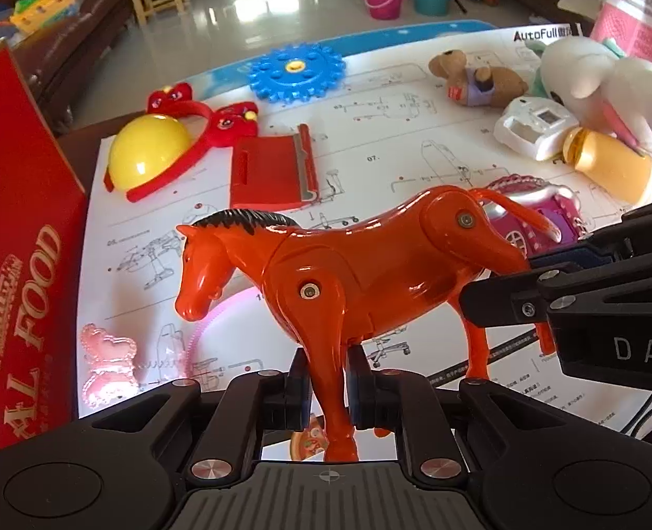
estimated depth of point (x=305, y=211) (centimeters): 33.8
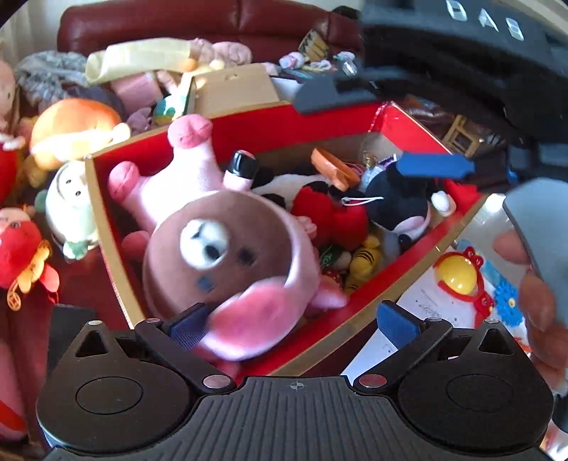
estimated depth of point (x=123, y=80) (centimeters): 56.1
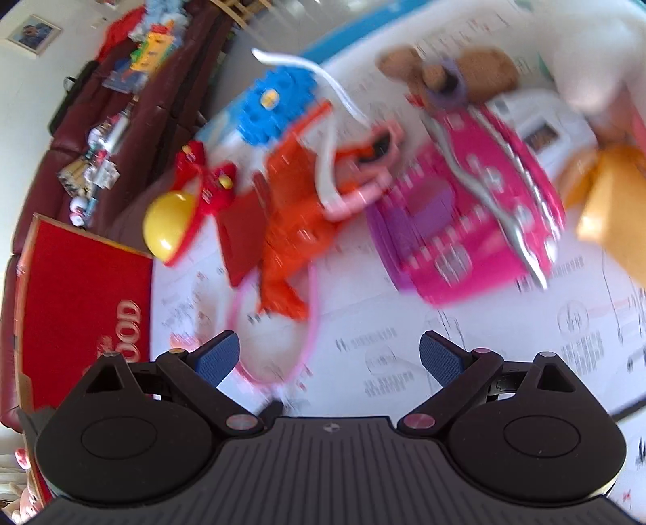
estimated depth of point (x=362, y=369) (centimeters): 20.6
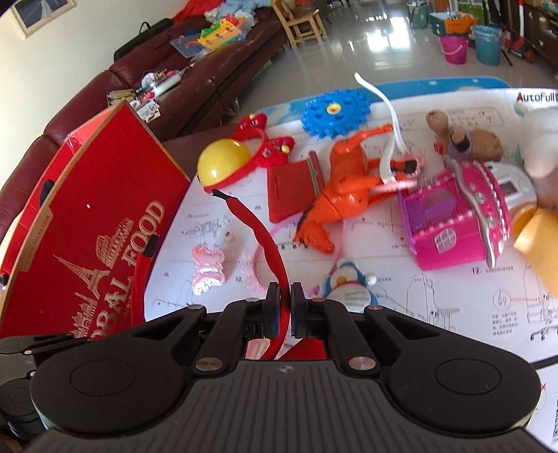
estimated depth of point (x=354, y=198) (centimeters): 26.7
